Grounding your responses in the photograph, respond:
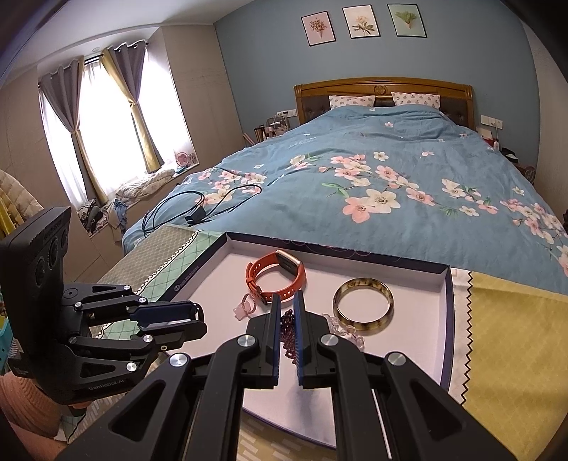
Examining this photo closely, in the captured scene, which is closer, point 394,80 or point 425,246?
point 425,246

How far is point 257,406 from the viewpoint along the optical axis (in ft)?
0.475

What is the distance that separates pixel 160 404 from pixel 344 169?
0.653m

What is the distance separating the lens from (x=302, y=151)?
0.876m

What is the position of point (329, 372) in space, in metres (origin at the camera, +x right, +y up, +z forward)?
(0.016, -0.045, 0.067)

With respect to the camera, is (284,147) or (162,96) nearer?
(284,147)

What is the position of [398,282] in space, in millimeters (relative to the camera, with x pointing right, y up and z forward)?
(123, -41, 213)

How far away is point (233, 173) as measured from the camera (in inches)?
39.36

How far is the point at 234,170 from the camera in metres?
1.038

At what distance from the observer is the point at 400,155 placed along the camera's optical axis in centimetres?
74.0

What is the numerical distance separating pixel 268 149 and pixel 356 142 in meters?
0.537

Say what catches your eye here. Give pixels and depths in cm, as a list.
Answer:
- tray (419, 318): 17.5 cm

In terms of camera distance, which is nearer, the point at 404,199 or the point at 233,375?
the point at 233,375

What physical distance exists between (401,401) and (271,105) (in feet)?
9.098

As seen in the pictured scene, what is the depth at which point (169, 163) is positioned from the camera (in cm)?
221.9

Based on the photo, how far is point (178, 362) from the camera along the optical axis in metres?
0.063

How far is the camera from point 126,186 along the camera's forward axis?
1769 millimetres

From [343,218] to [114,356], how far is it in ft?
1.429
